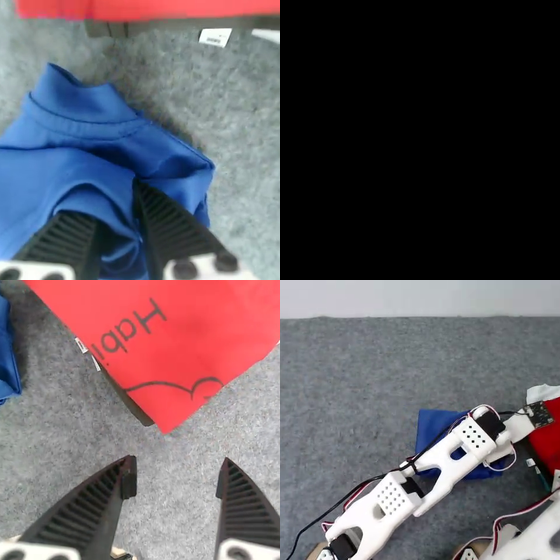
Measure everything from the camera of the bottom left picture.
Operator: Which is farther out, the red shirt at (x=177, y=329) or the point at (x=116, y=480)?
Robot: Of the pair the red shirt at (x=177, y=329) and the point at (x=116, y=480), the one farther out is the red shirt at (x=177, y=329).
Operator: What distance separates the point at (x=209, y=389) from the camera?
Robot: The camera depth at the point at (x=209, y=389) is 187 mm.
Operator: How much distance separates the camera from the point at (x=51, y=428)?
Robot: The point at (x=51, y=428) has a depth from the camera of 231 mm.
